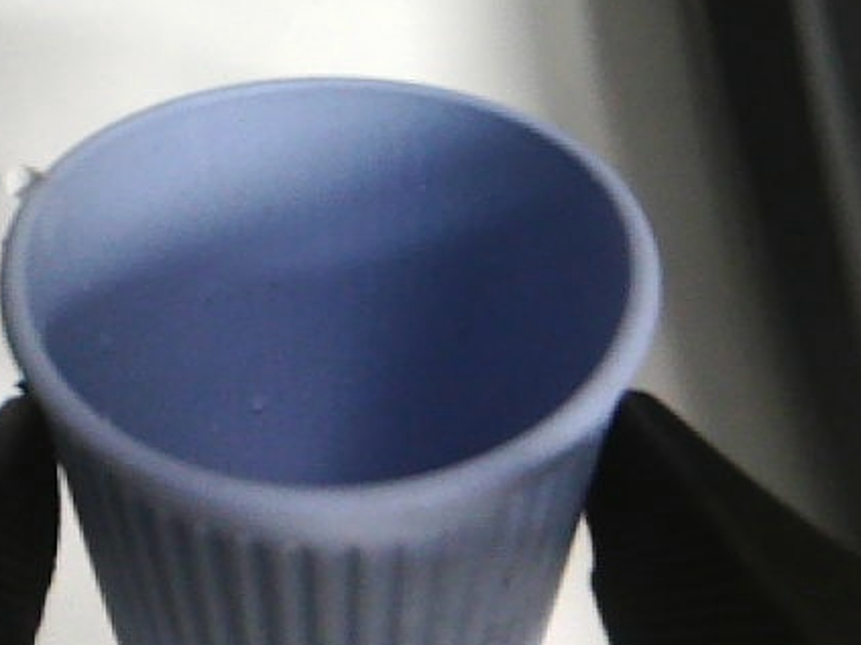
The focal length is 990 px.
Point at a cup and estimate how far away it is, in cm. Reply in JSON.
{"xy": [330, 322], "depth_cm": 17.4}
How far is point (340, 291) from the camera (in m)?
0.17
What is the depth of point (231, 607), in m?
0.10
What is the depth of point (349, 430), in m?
0.18
